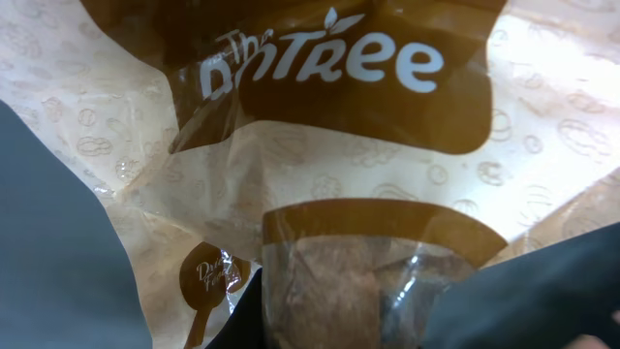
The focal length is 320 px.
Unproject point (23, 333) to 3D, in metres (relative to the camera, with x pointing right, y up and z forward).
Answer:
(-0.107, -0.059, 0.116)

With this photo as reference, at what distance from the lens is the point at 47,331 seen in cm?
11.7

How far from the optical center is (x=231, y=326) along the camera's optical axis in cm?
6.3

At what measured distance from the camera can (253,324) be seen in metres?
0.07

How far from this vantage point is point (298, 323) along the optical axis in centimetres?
6.6

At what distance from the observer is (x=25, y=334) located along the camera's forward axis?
0.382 feet

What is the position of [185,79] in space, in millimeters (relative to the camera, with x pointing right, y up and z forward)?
(-53, 40, 131)

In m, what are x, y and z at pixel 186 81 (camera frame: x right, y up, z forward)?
(-0.052, 0.039, 0.131)

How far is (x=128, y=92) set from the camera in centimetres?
12.2

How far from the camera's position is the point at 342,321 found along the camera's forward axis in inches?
2.59

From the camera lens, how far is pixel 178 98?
0.426 ft

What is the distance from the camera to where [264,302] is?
0.238 ft

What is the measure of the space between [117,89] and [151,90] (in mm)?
12
